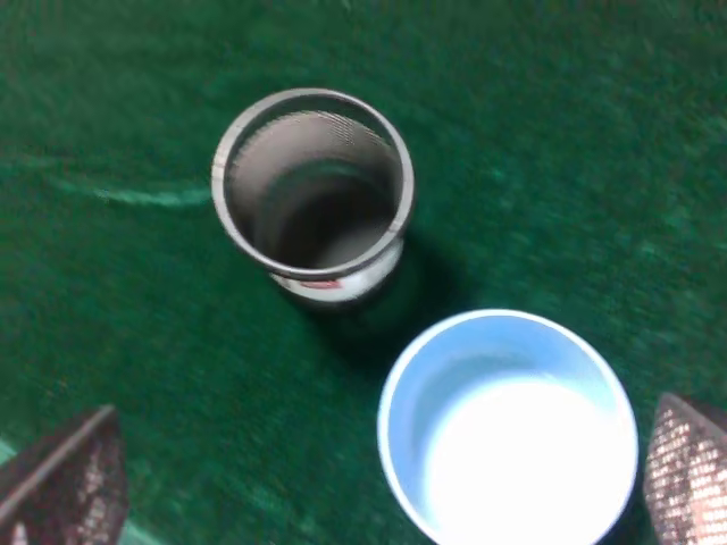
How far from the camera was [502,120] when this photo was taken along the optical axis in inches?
16.36

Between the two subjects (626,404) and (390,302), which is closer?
(626,404)

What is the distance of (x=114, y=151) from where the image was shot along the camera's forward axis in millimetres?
413

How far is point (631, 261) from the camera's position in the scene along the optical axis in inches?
15.50

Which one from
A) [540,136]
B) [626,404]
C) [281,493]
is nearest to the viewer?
[626,404]

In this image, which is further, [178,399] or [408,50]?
[408,50]

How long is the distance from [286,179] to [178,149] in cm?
8.4

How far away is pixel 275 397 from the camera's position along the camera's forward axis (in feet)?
1.239

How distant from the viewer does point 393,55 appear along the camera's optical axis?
0.426 m

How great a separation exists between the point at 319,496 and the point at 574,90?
0.911 ft

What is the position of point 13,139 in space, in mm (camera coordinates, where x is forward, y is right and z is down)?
(416, -210, -80)

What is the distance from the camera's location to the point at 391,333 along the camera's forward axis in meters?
0.386

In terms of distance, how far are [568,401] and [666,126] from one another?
17.6cm

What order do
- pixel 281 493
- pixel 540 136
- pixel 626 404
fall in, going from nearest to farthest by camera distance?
pixel 626 404
pixel 281 493
pixel 540 136

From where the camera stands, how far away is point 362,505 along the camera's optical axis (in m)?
0.363

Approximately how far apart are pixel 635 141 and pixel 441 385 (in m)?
0.186

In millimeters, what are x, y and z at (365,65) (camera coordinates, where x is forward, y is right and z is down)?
(425, -1, -127)

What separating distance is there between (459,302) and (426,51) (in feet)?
0.517

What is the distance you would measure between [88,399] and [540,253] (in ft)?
0.863

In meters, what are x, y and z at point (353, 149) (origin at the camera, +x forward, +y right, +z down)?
(0.351, -0.006, -0.063)

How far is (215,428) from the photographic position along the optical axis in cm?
37.4

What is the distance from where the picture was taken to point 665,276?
39.1 centimetres

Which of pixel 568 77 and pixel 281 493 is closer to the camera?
pixel 281 493
